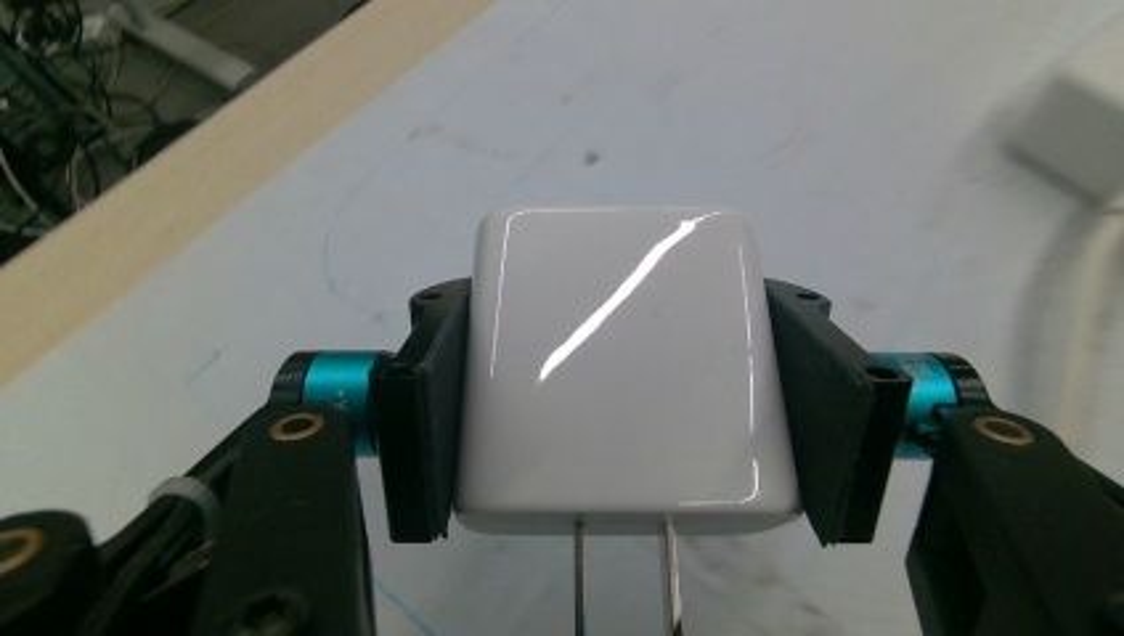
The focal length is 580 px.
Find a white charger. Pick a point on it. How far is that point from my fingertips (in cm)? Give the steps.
Where the fingertips would meet: at (611, 356), depth ≈ 11.4 cm
White charger: at (626, 427), depth ≈ 8.8 cm
Ahead = object depth − fingertip depth = 8.8 − 11.4 = -2.6 cm
Right of the fingertips ≈ 0.0 cm
Down from the fingertips ≈ 0.9 cm
Straight-line distance = √(ahead² + right² + down²) = √((-2.6)² + 0.0² + 0.9²) = 2.8 cm
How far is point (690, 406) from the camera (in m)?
0.089
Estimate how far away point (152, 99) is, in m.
1.286
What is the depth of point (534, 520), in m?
0.088
